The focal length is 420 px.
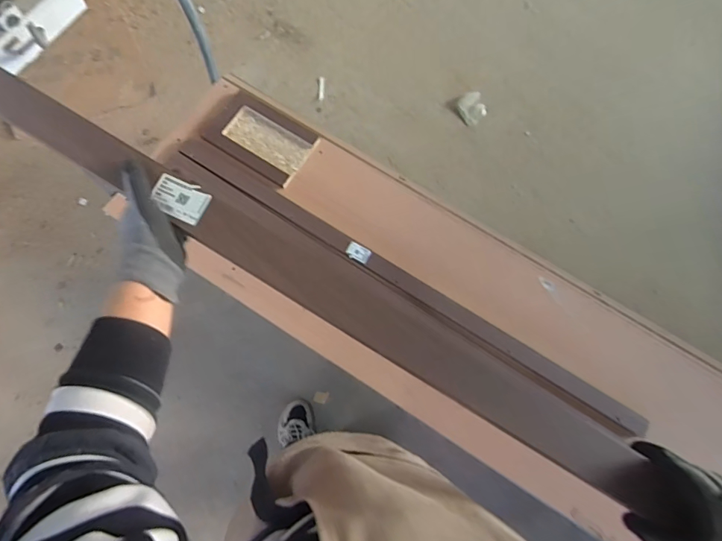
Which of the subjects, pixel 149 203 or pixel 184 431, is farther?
pixel 184 431

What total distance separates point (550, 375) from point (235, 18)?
5.461ft

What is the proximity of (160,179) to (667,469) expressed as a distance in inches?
22.57

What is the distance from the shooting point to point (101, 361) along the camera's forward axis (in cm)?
34.0

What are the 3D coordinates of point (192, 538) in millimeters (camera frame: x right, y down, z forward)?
(-469, 742, 1114)

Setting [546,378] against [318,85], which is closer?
[546,378]

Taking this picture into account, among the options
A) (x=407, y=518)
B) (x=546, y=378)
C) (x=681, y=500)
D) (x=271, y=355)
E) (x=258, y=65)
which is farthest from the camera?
(x=258, y=65)

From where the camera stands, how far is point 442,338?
1176mm

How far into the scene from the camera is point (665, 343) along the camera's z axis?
1.196 metres

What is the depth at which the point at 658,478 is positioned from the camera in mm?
415

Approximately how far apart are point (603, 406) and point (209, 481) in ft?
3.559

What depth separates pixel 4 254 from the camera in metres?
1.254

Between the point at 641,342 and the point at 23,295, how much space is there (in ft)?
6.067

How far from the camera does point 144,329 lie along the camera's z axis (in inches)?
14.50

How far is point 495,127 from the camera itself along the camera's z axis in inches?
62.20

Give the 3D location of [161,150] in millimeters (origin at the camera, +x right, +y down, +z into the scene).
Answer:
(-577, -345, 1148)

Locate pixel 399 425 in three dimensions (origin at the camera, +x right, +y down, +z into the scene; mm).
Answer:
(119, 511, 1394)

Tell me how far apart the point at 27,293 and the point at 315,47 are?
4.499ft

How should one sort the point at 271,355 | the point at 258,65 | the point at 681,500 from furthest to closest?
the point at 258,65 > the point at 271,355 > the point at 681,500

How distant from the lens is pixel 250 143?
1215 mm

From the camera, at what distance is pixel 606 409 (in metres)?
1.124

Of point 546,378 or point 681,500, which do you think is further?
point 546,378

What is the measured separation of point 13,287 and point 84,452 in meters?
1.347
